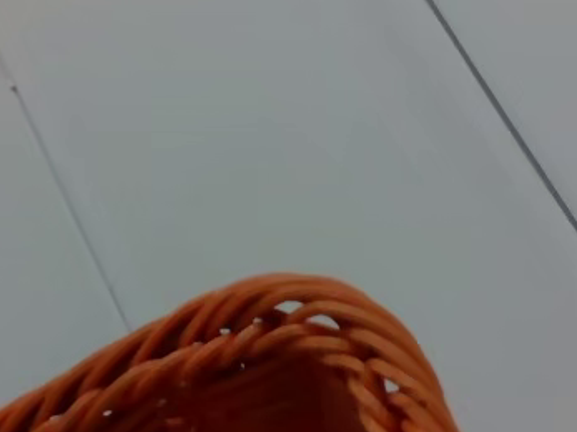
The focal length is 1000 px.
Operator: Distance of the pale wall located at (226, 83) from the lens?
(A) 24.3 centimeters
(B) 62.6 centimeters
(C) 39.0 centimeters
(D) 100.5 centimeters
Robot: (B) 62.6 centimeters
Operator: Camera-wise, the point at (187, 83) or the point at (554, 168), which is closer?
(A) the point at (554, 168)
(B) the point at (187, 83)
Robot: (A) the point at (554, 168)
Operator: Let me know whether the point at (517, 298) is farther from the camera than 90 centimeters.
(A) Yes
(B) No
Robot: (B) No
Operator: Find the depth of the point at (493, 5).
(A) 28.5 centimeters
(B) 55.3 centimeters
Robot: (B) 55.3 centimeters
